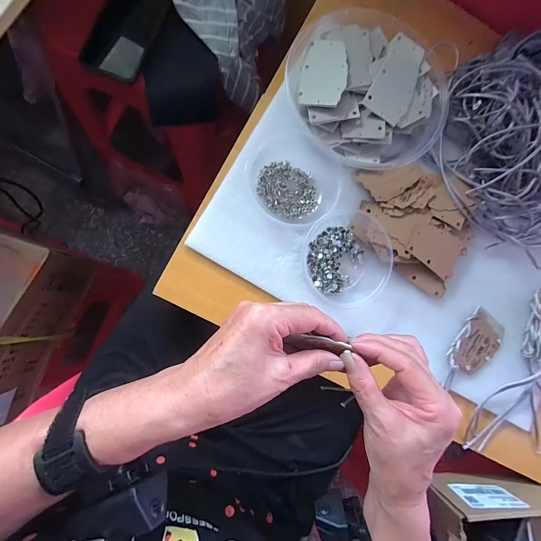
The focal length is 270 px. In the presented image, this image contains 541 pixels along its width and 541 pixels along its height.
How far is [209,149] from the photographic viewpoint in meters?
0.491

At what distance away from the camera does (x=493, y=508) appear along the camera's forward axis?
33.4 cm

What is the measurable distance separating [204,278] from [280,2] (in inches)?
19.40

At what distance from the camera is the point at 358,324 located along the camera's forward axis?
0.355 m

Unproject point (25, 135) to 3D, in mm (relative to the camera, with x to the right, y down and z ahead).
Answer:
(-660, -362, 718)

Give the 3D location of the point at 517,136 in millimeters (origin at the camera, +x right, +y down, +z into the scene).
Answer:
(316, -172, 354)

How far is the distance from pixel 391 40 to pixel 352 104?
0.367ft

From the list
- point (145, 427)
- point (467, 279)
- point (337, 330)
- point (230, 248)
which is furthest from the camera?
point (467, 279)

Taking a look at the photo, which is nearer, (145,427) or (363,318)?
(145,427)

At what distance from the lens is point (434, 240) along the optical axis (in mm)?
351

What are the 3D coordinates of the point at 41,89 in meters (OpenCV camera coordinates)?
(-0.429, -0.339, 0.500)

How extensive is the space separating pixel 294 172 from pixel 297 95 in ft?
0.293

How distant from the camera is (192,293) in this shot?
32.9 centimetres

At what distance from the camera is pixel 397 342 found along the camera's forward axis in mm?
226

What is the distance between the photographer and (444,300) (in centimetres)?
36.8

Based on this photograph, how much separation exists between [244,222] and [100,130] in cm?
39.1

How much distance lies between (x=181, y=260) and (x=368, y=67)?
32.9cm

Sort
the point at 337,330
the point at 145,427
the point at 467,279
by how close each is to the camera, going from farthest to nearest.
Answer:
the point at 467,279 > the point at 337,330 > the point at 145,427

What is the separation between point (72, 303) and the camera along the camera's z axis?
0.497 metres

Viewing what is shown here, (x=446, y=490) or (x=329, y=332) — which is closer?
(x=329, y=332)

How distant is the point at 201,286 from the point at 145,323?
9.8 centimetres

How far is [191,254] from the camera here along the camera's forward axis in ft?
1.083

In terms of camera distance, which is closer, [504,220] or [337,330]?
[337,330]
